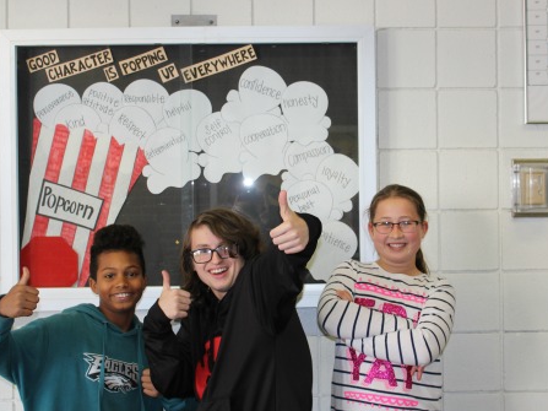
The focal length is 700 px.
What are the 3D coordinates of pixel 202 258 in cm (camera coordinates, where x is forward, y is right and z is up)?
(147, -15, -11)

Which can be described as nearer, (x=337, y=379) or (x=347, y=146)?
(x=337, y=379)

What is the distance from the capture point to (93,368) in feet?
5.21

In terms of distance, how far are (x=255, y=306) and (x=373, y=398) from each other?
45 cm

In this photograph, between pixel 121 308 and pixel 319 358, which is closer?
pixel 121 308

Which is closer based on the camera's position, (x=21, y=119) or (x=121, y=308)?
(x=121, y=308)

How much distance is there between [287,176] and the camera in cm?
203

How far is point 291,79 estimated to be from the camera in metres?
2.03

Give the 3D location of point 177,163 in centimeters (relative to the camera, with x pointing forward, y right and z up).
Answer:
(203, -28, 12)

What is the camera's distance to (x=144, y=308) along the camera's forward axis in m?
2.01

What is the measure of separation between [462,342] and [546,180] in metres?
0.53

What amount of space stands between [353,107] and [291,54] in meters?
0.24

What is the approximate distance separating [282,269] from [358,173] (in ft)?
2.58

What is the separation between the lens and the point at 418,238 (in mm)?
1705

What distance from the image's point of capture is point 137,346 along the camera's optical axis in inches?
65.8

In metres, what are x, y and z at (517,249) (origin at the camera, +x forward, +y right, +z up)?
(2.05, 0.71, -0.13)

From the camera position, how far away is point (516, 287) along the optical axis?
206cm

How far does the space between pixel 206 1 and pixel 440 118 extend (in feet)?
2.51

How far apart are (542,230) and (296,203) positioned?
2.39 feet

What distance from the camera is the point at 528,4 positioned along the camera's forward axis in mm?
2053

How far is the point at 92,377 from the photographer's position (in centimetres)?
158
